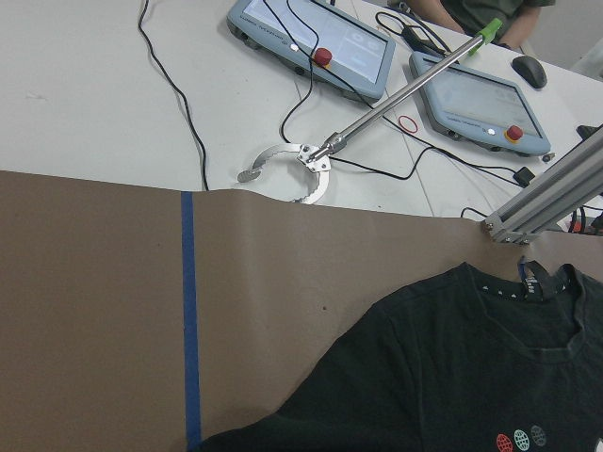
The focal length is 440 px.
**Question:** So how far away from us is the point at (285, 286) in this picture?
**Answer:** 15.5 inches

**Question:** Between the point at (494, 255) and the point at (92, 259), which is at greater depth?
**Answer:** the point at (494, 255)

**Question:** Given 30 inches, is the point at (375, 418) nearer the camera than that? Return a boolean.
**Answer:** true

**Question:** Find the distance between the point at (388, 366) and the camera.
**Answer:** 15.1 inches

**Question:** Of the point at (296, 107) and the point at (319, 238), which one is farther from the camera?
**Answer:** the point at (296, 107)

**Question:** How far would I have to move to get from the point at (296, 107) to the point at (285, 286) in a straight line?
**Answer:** 15.7 inches

